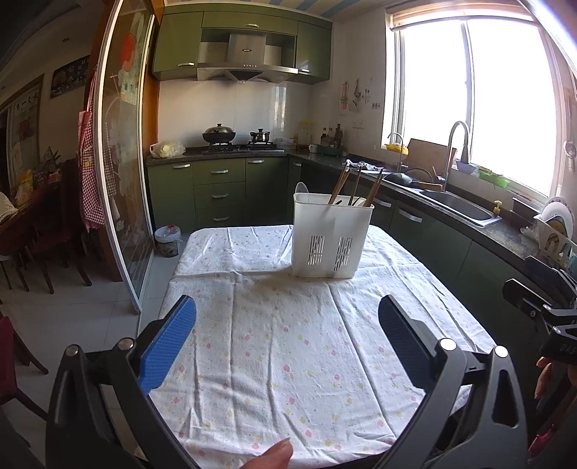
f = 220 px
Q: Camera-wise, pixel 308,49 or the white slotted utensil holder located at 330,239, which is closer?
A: The white slotted utensil holder located at 330,239.
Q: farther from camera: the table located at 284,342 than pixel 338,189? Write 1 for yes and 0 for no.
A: 0
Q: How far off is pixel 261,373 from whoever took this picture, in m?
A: About 0.246 metres.
